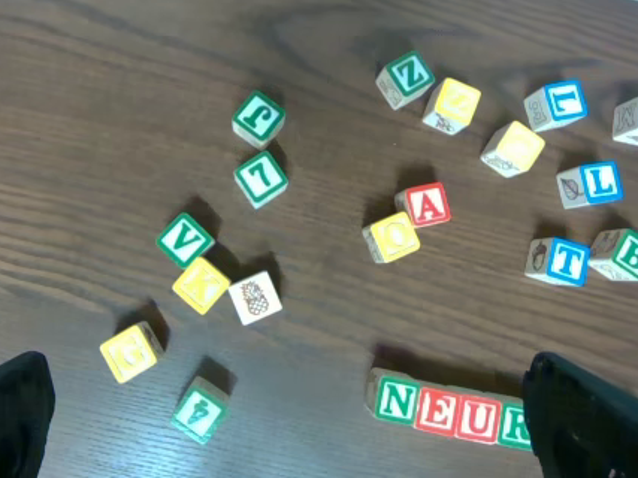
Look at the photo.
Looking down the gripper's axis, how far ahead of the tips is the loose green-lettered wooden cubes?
roughly 0.259 meters

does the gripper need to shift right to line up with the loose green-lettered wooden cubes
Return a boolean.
false

